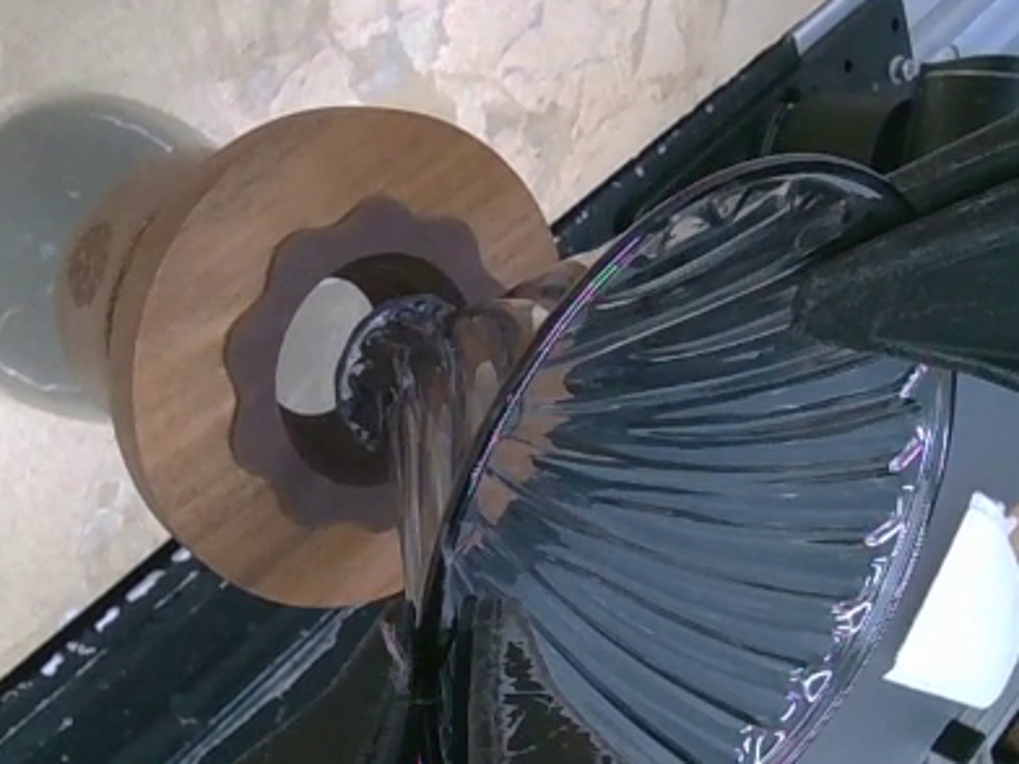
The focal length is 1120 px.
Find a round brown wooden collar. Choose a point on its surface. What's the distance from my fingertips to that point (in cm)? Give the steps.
Where the fingertips would meet: pixel (462, 621), depth ≈ 14.8 cm
Round brown wooden collar: pixel (378, 175), depth ≈ 20.9 cm
Ahead = object depth - fingertip depth = 20.9 - 14.8 = 6.1 cm
Right of the fingertips ≈ -1.9 cm
Down from the fingertips ≈ -7.3 cm
Distance = √(ahead² + right² + down²) = √(6.1² + (-1.9)² + (-7.3)²) = 9.7 cm
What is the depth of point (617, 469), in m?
0.184
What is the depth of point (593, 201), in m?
0.444
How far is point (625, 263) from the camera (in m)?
0.150
